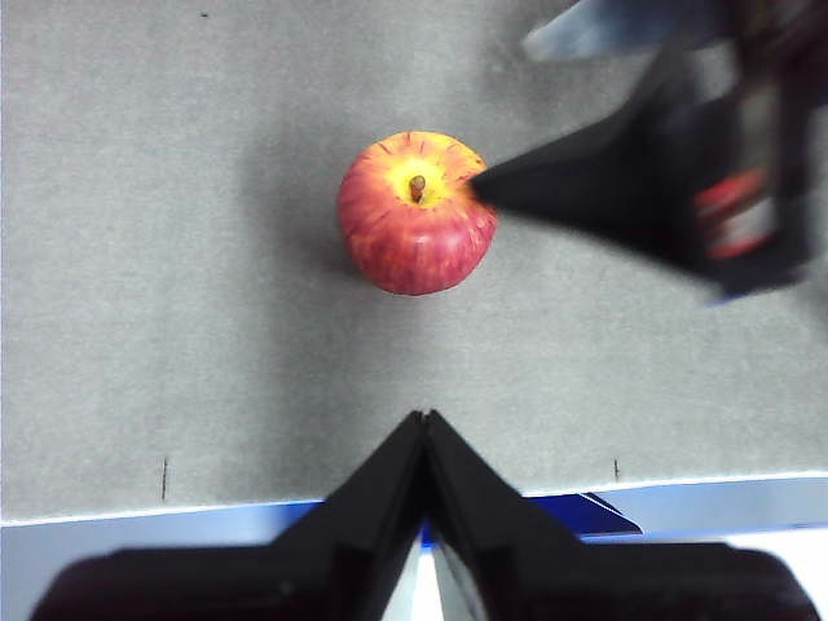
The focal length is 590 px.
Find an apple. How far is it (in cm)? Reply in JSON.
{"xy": [418, 229], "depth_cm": 24.4}
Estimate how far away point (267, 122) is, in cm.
31.3
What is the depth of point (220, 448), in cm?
27.4
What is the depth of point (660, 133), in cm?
17.8
